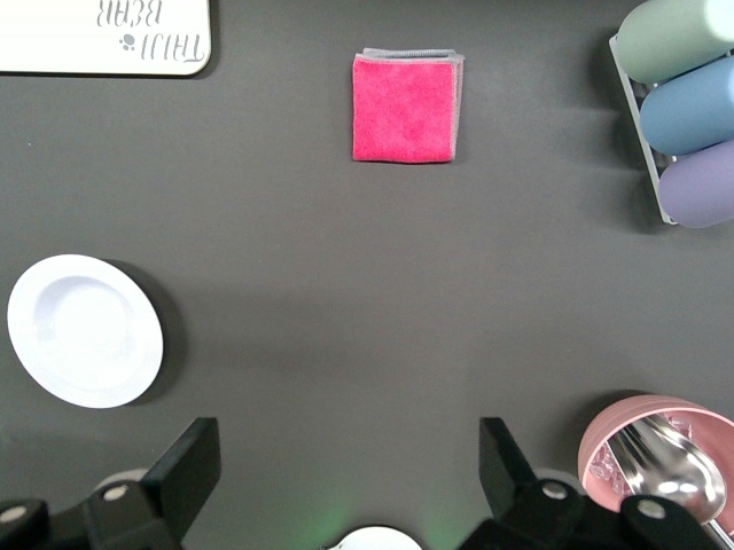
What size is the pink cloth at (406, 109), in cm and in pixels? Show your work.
Actual size ~ 12.2 cm
Edges: (405, 162), (408, 52)
Apparent size = sqrt((408 - 405)**2 + (162 - 52)**2) = 110 px
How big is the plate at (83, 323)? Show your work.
Actual size ~ 22.2 cm
Edges: (25, 272), (143, 390)
Apparent size = sqrt((143 - 25)**2 + (390 - 272)**2) = 167 px
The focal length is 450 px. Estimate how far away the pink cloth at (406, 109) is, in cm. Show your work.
Depth = focal length * actual size / apparent size = 450 * 12.2 / 110 = 49.9 cm
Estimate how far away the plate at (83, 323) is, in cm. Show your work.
Depth = focal length * actual size / apparent size = 450 * 22.2 / 167 = 59.8 cm
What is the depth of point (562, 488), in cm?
10.3
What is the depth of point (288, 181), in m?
0.552
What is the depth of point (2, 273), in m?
0.622
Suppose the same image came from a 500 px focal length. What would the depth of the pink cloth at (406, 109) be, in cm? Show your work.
Depth = focal length * actual size / apparent size = 500 * 12.2 / 110 = 55.5 cm
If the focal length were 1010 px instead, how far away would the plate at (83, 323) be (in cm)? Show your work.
Depth = focal length * actual size / apparent size = 1010 * 22.2 / 167 = 134.3 cm
